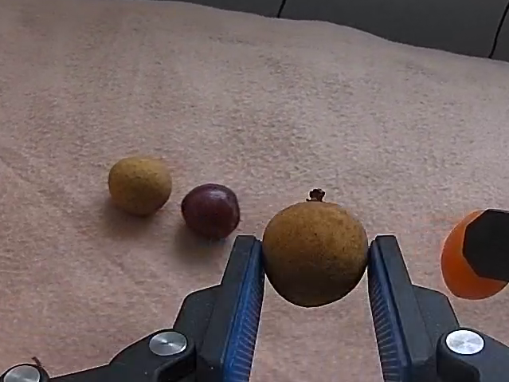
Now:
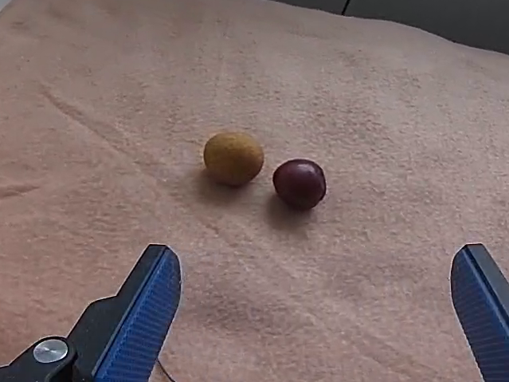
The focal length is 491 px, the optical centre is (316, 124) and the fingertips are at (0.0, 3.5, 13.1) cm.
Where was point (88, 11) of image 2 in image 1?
[4, 25]
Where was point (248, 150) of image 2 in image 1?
[152, 177]
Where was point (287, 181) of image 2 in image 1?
[196, 209]
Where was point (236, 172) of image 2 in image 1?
[140, 202]
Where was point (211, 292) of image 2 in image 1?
[114, 336]
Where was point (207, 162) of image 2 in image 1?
[112, 191]
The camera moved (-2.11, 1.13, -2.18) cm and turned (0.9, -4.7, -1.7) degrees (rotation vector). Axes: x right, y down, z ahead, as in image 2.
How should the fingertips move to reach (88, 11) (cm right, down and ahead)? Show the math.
Same point in image 1: (4, 25)
Lens distortion: too large to triangulate
Depth ≈ 30.1 cm
Right of the camera ≈ -15.5 cm
Down from the camera ≈ -7.6 cm
Offset = (right, down, depth) - fingertips = (-15.5, -7.6, 30.1) - (0.0, 3.5, 13.1) = (-15.5, -11.1, 17.0) cm
Between the fingers? no
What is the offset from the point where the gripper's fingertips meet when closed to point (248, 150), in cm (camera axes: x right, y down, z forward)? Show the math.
Same point in image 1: (152, 177)
Lens distortion: too large to triangulate
Depth ≈ 22.0 cm
Right of the camera = (x - centre x) · depth / focal length = (248 - 316) · 22.0 / 491 = -3.0 cm
Down from the camera = (y - centre y) · depth / focal length = (150 - 124) · 22.0 / 491 = 1.2 cm
Offset = (right, down, depth) - fingertips = (-3.0, 1.2, 22.0) - (0.0, 3.5, 13.1) = (-3.0, -2.3, 8.9) cm
Between the fingers? no
